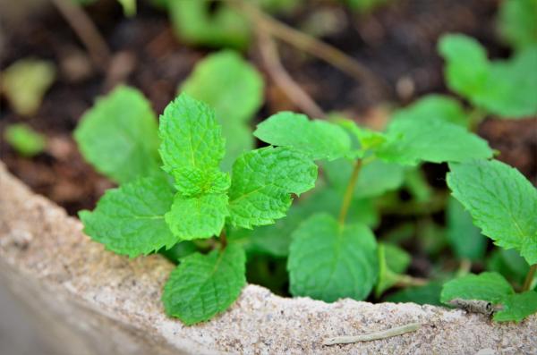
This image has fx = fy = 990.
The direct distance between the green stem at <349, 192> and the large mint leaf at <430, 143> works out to 4 cm.
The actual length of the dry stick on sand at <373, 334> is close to 3 cm.
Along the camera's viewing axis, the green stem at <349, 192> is 39 cm out.
